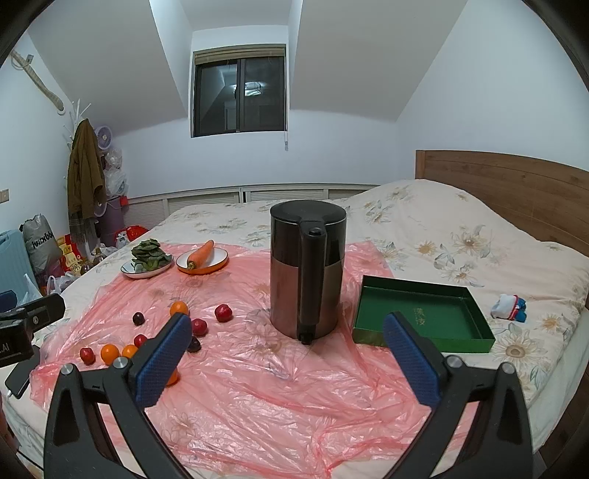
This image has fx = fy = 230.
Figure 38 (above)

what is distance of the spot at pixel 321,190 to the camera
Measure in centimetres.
215.6 centimetres.
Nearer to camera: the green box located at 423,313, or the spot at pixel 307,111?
The green box located at 423,313 is closest.
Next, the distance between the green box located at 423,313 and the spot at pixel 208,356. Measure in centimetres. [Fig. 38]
Roughly 44.4 centimetres.
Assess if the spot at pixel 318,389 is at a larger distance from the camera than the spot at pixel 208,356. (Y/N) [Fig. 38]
N
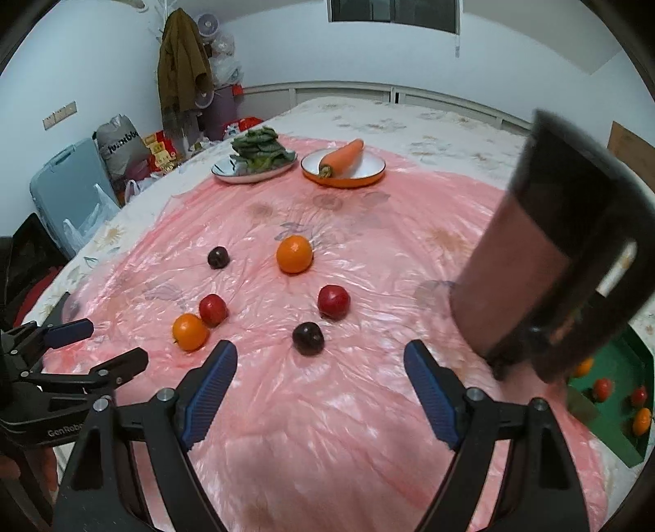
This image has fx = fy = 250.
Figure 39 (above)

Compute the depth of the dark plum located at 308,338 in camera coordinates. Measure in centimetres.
Somewhere near 21.4 centimetres.
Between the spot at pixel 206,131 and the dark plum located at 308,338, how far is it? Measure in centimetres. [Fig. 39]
Best guess: 213.1 centimetres.
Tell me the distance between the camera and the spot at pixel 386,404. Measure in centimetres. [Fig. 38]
21.9 centimetres, roughly.
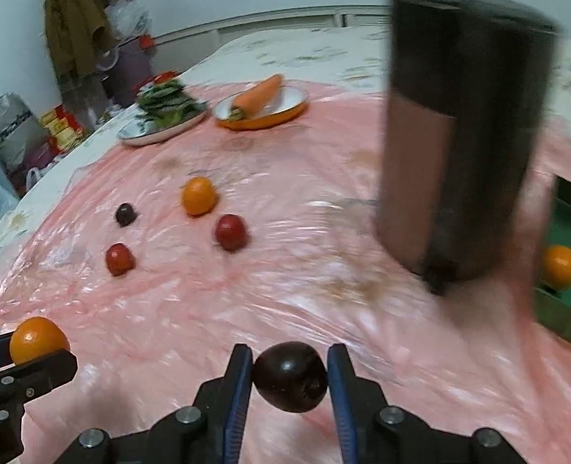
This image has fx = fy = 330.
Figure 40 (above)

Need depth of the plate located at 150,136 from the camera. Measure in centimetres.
Around 52.4 centimetres.
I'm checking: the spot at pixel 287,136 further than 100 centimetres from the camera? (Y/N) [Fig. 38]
Y
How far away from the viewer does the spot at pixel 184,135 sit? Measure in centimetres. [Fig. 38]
It's 181.2 centimetres away.
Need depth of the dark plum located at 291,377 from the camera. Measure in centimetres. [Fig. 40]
10.1 centimetres from the camera.
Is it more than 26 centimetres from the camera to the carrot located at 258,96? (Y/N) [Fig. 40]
Y
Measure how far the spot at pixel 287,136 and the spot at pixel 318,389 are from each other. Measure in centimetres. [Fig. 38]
206.8 centimetres
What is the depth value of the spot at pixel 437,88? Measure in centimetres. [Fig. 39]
It's 127.6 centimetres away.
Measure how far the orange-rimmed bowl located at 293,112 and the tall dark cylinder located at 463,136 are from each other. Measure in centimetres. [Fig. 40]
It comes to 38.1 centimetres.
